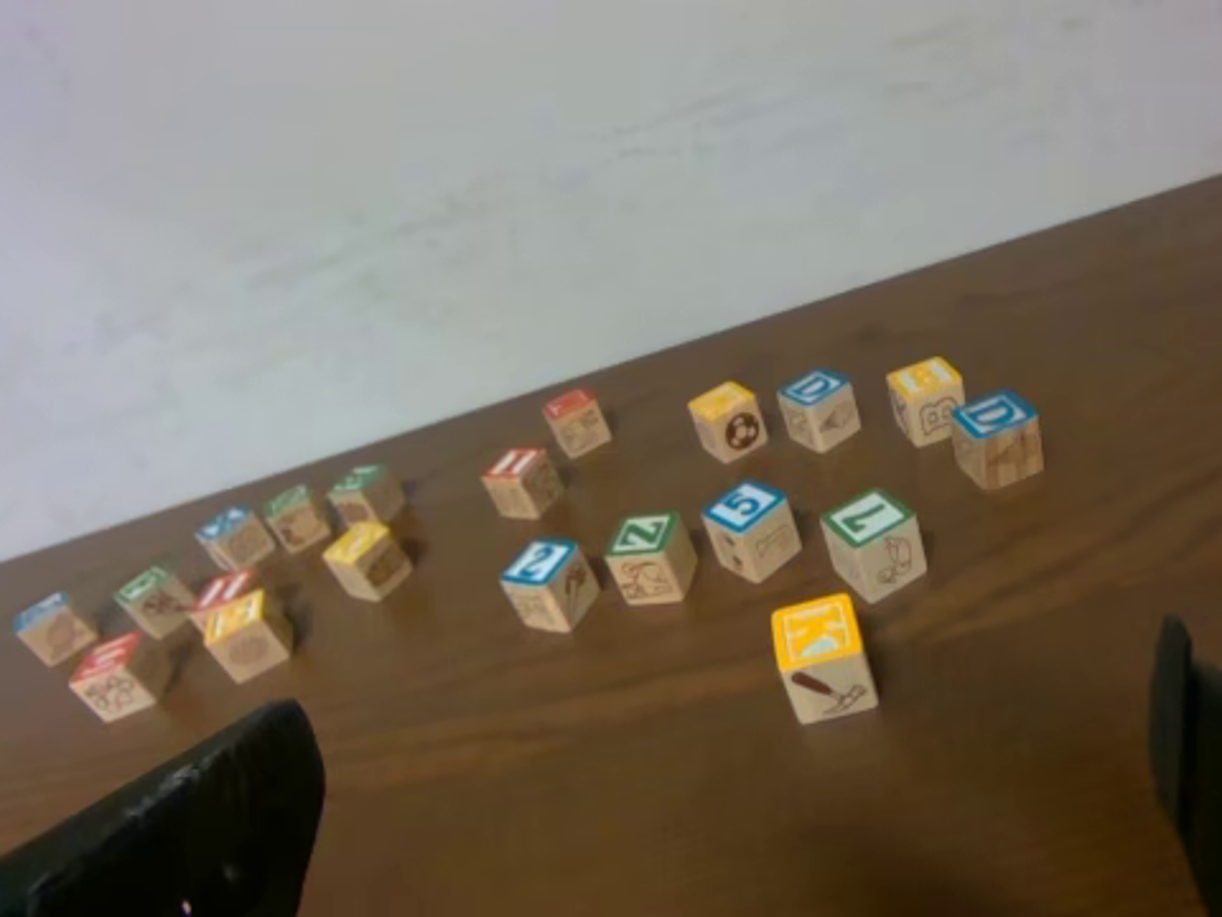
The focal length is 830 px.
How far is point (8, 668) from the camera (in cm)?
51.9
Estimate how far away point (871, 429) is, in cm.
45.0
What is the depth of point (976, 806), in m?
0.256
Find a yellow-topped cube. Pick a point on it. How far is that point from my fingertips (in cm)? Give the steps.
Where the fingertips would meet: at (710, 758), depth ≈ 9.5 cm
Yellow-topped cube: at (831, 689), depth ≈ 29.1 cm
Ahead = object depth - fingertip depth = 29.1 - 9.5 = 19.6 cm
Right of the fingertips ≈ 4.2 cm
Down from the fingertips ≈ 4.8 cm
Distance = √(ahead² + right² + down²) = √(19.6² + 4.2² + 4.8²) = 20.6 cm
